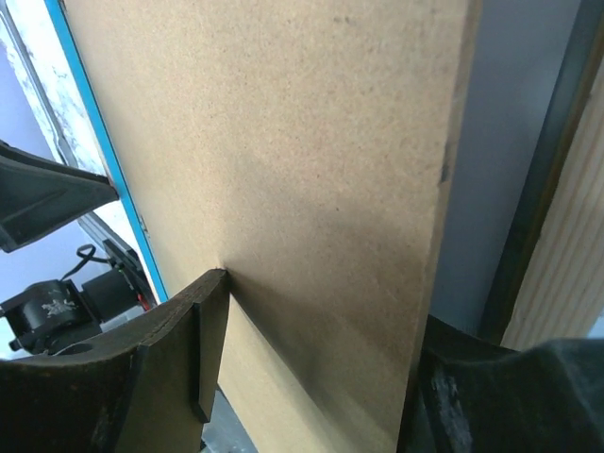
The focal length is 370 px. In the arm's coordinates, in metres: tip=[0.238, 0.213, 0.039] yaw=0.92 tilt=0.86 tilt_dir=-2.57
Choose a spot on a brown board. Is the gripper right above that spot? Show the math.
Brown board: at (284, 132)
Going straight down, the gripper lands at: (289, 277)
Error right in the image ≈ 0.029 m
Error up in the image ≈ 0.074 m
Image right, in the arm's axes = (cos(yaw), sin(yaw)) = (cos(0.92), sin(0.92)) = (0.606, 0.796)
Image up, in the arm's axes = (-sin(yaw), cos(yaw)) = (-0.796, 0.606)
Move = error right * image right + error up * image up = 0.029 * (0.606, 0.796) + 0.074 * (-0.796, 0.606) = (-0.041, 0.068) m
Goal = tip + move = (0.238, 0.213) + (-0.041, 0.068) = (0.197, 0.281) m
Distance to move = sqrt((-0.041)^2 + 0.068^2) = 0.079 m
Lined up (within 0.02 m)? 0.079 >= 0.02, so no
